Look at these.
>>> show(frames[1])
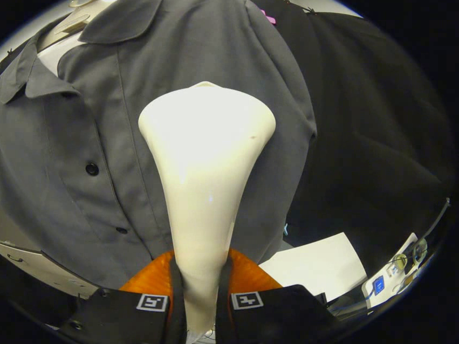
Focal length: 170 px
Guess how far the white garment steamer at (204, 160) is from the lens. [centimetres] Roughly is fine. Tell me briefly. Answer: Somewhere near 10 cm.
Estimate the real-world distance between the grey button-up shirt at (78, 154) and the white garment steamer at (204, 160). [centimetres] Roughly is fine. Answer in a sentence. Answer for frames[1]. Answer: The distance is about 16 cm.
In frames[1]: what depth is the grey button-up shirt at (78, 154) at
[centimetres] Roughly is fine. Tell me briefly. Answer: 14 cm or so.
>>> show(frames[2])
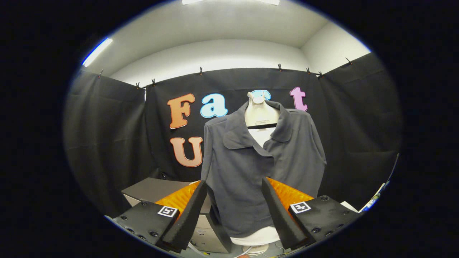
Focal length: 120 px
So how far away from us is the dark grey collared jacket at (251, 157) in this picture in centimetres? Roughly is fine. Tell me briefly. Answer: Approximately 37 cm.
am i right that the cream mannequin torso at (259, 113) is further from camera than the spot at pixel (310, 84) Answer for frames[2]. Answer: no
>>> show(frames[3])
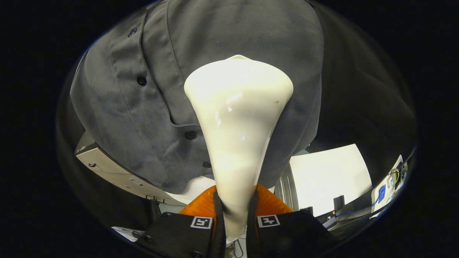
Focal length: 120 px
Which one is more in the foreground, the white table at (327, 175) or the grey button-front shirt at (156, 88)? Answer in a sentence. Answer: That would be the grey button-front shirt.
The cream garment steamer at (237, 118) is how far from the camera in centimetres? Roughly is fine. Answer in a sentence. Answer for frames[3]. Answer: The cream garment steamer at (237, 118) sits about 10 cm away.
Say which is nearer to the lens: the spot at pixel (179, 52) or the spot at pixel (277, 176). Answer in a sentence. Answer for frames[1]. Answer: The spot at pixel (179, 52) is closer.
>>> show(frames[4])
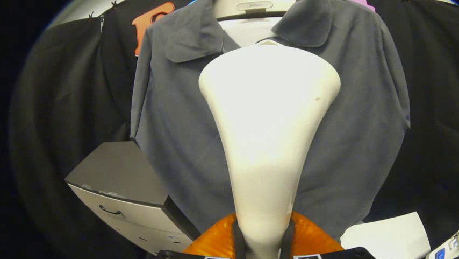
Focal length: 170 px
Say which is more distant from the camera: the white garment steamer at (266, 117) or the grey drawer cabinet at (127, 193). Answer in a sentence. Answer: It would be the grey drawer cabinet.
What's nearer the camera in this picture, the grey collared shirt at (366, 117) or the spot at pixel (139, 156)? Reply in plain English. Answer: The grey collared shirt at (366, 117), by the look of it.
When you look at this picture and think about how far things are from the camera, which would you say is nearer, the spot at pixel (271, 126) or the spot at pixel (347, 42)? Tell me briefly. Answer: The spot at pixel (271, 126), it seems.
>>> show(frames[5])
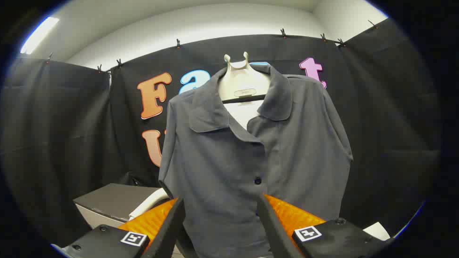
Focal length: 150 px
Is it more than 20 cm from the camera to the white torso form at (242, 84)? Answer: yes
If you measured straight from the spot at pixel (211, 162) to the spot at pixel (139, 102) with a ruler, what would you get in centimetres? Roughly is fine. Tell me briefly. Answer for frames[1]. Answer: Somewhere around 11 cm.
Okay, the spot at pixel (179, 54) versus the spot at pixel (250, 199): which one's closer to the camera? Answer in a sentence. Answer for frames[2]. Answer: The spot at pixel (250, 199) is in front.
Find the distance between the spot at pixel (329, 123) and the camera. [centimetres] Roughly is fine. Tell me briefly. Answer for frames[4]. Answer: 22 cm from the camera.
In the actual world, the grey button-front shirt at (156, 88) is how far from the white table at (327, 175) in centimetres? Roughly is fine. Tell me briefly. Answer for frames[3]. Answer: Looks like 76 cm.
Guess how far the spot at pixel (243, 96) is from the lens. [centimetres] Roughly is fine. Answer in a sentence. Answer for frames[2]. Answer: It's roughly 103 cm from the lens.
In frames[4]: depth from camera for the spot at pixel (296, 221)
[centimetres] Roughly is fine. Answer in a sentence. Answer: It's 10 cm away.
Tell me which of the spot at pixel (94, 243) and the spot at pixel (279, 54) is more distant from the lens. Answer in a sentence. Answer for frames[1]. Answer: The spot at pixel (94, 243) is the farther one.
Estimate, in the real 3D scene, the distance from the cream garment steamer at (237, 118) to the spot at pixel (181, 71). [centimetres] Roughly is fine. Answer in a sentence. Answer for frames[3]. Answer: I'd say 9 cm.
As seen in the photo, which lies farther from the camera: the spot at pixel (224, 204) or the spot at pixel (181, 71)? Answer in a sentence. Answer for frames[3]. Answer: That's the spot at pixel (181, 71).
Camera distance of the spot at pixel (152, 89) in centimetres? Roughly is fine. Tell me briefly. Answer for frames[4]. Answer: Close to 27 cm.
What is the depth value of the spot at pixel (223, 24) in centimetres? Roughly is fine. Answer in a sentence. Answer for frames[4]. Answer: It's 21 cm away.
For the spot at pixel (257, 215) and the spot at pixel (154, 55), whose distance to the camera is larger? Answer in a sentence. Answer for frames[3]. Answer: That would be the spot at pixel (154, 55).
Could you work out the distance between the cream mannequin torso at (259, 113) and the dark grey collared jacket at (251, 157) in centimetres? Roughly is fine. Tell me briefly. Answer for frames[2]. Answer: Estimated: 18 cm.
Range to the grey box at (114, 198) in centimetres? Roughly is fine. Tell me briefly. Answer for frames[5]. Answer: 45 cm.
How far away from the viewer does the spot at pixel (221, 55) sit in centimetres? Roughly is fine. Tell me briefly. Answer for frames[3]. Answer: Maybe 11 cm.
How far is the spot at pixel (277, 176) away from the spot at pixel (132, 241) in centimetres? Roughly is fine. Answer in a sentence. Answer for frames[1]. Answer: That's roughly 22 cm.
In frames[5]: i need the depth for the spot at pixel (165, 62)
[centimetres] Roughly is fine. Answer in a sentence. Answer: Its depth is about 100 cm.
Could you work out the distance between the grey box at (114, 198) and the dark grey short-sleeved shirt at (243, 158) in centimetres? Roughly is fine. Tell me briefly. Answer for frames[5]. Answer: About 62 cm apart.
